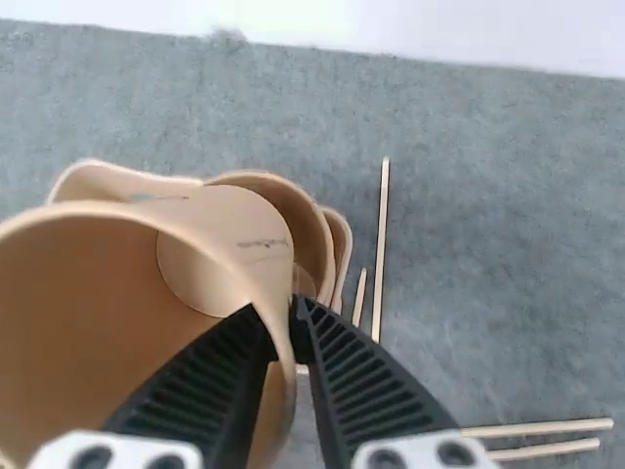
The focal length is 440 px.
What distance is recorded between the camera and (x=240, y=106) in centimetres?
41.6

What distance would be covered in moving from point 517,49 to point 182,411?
439mm

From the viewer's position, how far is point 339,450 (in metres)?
0.081

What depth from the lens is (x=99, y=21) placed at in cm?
45.2

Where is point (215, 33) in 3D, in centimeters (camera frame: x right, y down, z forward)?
(-10.7, -20.2, 44.3)

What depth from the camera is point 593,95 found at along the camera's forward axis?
0.402 meters

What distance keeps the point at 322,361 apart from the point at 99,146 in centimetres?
38.5

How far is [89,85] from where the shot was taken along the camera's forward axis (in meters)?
0.432

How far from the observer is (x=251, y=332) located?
0.373 ft

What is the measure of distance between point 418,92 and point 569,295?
0.716 feet

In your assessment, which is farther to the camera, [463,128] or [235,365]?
[463,128]

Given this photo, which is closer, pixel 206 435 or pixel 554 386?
pixel 206 435

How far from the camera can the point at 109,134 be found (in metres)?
0.413

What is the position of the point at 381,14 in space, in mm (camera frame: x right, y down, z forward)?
(54, -200, 400)

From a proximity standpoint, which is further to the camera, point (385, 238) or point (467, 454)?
point (385, 238)

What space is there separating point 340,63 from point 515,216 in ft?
0.707

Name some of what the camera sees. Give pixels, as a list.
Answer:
- paper cup (98, 312)

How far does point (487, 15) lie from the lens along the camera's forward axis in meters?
0.388
